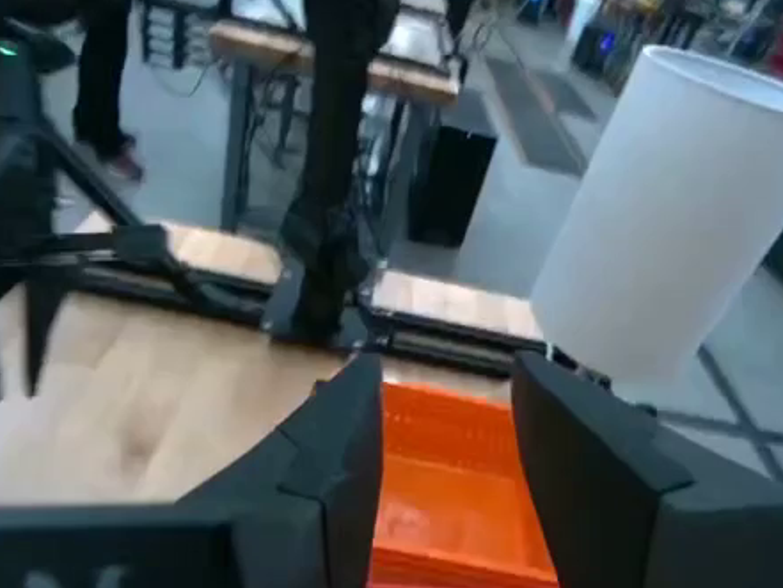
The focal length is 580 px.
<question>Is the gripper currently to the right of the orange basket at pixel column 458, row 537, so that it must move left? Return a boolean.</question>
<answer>False</answer>
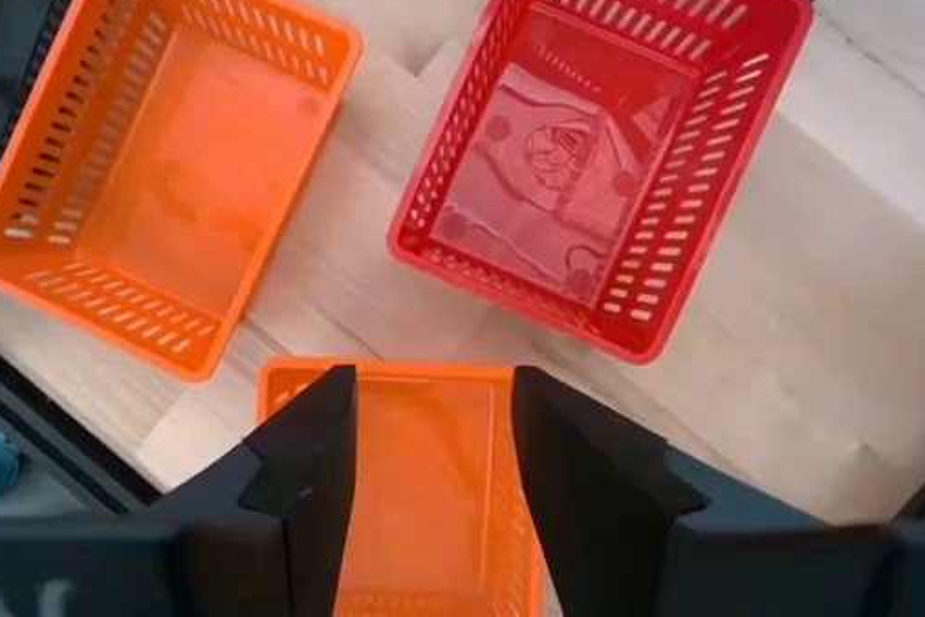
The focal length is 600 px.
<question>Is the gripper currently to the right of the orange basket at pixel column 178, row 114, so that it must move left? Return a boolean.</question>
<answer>True</answer>
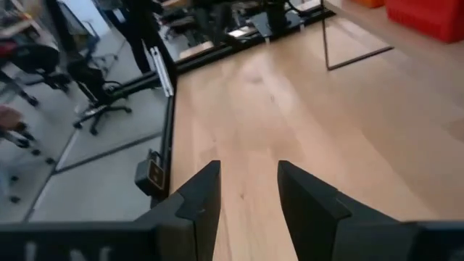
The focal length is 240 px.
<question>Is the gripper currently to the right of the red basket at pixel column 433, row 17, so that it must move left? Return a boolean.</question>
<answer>False</answer>
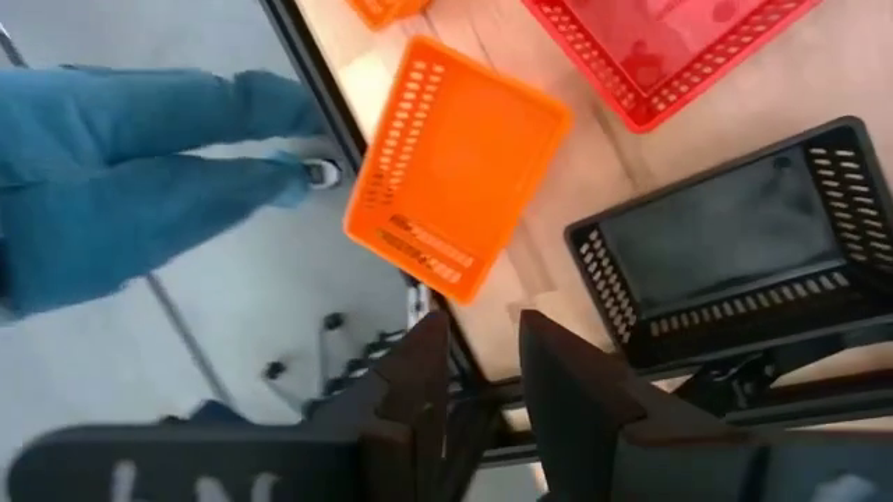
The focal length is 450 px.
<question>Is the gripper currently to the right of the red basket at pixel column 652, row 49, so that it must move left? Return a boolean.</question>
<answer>False</answer>
